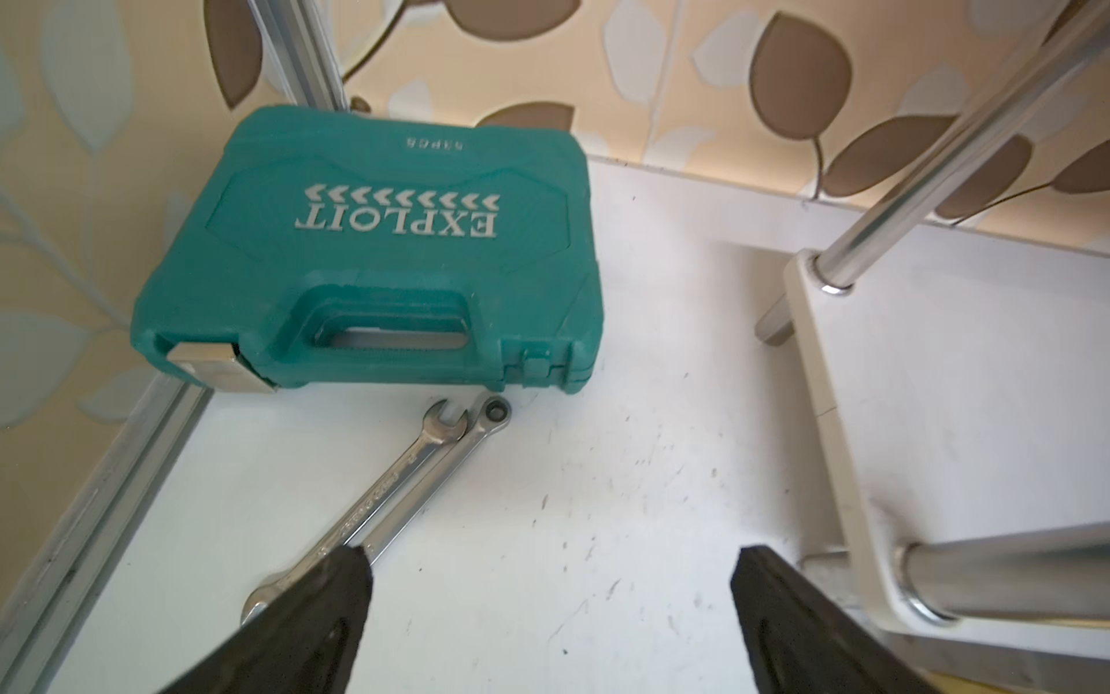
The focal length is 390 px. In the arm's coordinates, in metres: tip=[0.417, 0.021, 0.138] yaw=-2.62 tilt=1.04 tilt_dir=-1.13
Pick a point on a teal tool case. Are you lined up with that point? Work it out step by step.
Teal tool case: at (373, 253)
Where the gripper would land, going straight down: (520, 588)
Offset right in the picture: about -0.095 m
Offset up in the picture: about 0.152 m
Picture right, in the arm's axes = (cos(yaw), sin(yaw)) = (cos(-2.62), sin(-2.62)) = (-0.867, -0.498)
Picture up, in the arm's axes = (-sin(yaw), cos(yaw)) = (0.498, -0.867)
Move = offset right * picture right + offset up * picture up = -0.095 * (-0.867, -0.498) + 0.152 * (0.498, -0.867) = (0.158, -0.084) m
Target = tip + move = (0.417, 0.021) + (0.158, -0.084) = (0.575, -0.063) m
Length of the move = sqrt(0.158^2 + (-0.084)^2) = 0.179 m
Lined up (within 0.02 m)? 0.179 >= 0.02, so no
